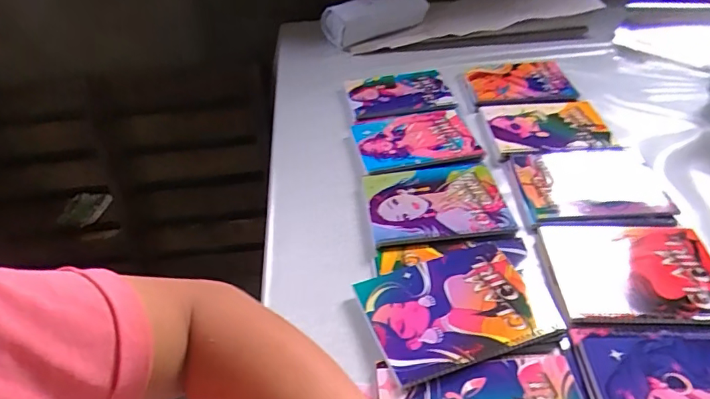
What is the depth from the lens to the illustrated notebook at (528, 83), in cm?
92.6
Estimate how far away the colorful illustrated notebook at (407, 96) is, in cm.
91.6
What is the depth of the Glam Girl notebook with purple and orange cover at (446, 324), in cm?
55.1
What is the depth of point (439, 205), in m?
0.68
